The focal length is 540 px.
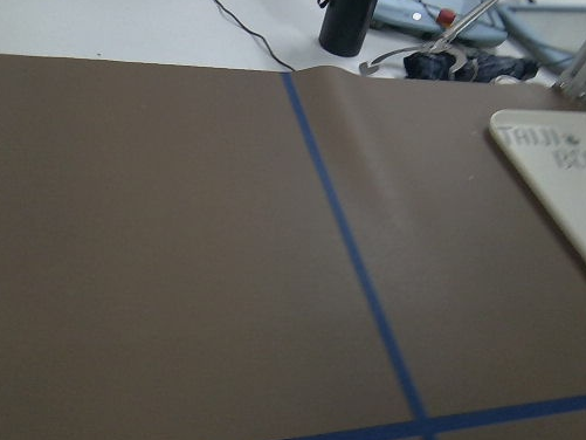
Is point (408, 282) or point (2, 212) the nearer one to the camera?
point (2, 212)

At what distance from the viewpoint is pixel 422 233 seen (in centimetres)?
47.9

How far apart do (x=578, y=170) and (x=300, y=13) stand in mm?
506

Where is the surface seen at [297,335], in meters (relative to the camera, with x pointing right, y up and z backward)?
(0.003, -0.081, -0.384)

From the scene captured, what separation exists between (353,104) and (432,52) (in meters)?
0.325

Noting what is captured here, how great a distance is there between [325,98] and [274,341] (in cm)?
30.0

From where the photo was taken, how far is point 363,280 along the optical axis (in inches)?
16.94

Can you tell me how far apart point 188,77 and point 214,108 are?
0.173ft

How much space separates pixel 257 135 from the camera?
51.7 cm

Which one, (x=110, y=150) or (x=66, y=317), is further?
(x=110, y=150)

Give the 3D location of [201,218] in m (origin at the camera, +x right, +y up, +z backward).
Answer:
(-0.073, 0.001, -0.435)

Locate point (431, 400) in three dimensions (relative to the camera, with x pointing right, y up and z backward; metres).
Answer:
(0.093, -0.123, -0.375)

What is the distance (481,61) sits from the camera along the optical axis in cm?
86.0

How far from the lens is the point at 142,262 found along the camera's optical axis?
1.291 feet

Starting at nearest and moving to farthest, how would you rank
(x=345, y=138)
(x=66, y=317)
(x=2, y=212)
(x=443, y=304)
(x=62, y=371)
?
(x=62, y=371), (x=66, y=317), (x=2, y=212), (x=443, y=304), (x=345, y=138)

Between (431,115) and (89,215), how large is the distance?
1.250 feet

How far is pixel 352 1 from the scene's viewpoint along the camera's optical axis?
78.6 centimetres

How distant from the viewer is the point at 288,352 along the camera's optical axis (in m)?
0.373

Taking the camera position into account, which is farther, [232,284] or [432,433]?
[232,284]

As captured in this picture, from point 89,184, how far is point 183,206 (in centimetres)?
7.7

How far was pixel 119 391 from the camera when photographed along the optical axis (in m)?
0.329

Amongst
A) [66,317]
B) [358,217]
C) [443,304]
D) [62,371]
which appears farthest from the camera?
[358,217]

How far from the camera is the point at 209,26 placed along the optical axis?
801 millimetres
